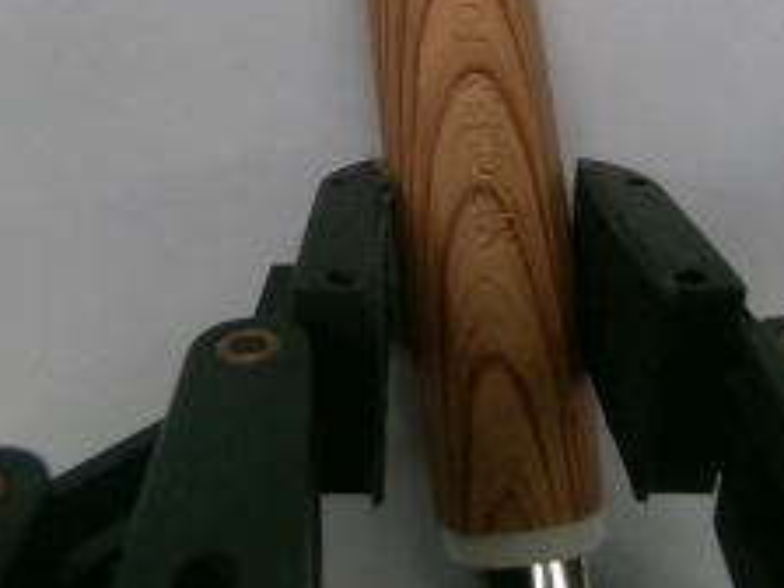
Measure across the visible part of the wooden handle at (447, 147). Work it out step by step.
True size ≈ 1.8 cm
Endpoints: (390, 155), (550, 133)
Size in pixels = √((550 − 390)² + (155 − 133)²) = 162 px
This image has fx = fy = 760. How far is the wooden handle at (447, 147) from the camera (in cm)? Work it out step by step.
Depth = focal length × true size / size in pixels = 760 × 1.8 / 162 = 8.4 cm
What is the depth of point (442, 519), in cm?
8.2
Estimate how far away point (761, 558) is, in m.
0.065
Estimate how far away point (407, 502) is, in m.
0.098
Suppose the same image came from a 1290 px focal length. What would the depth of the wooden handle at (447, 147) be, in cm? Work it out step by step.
Depth = focal length × true size / size in pixels = 1290 × 1.8 / 162 = 14.3 cm
